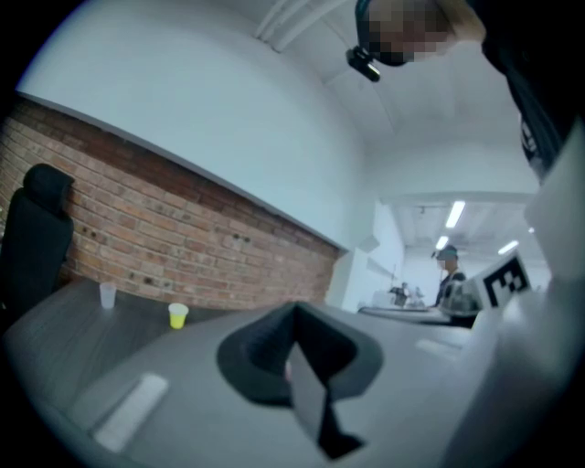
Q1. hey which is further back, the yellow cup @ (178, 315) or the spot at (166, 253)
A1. The spot at (166, 253) sits farther back.

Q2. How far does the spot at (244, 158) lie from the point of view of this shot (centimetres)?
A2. It's about 61.1 cm away.

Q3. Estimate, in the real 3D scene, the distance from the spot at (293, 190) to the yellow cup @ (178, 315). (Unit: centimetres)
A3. Just about 84.6 cm.

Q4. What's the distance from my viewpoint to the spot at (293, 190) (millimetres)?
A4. Maybe 831 mm.

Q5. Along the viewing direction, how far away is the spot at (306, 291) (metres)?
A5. 1.147 m or so.

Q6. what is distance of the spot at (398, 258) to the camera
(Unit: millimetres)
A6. Somewhere near 3722 mm.

